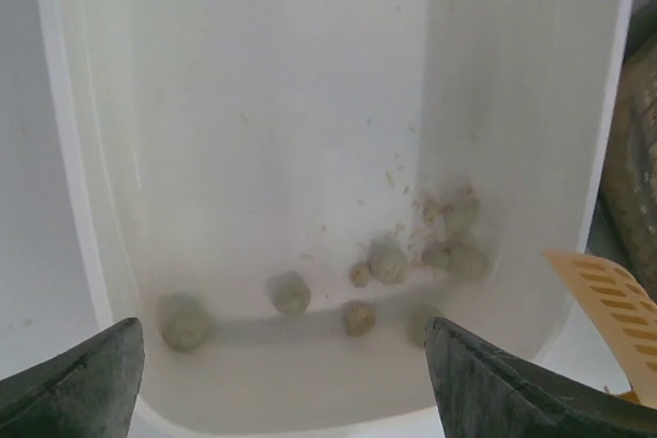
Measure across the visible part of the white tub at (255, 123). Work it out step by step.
Real size ≈ 34.3 cm
Opposite edges: (73, 206), (592, 206)
Apparent size = 592 - 73 = 519 px
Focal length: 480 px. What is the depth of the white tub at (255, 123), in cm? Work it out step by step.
Depth = focal length · real size / apparent size = 480 · 34.3 / 519 = 31.7 cm
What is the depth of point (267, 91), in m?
0.34
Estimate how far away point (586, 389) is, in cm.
8.9
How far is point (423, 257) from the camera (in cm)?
40.7
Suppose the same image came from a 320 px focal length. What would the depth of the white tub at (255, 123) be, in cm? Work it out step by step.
Depth = focal length · real size / apparent size = 320 · 34.3 / 519 = 21.1 cm
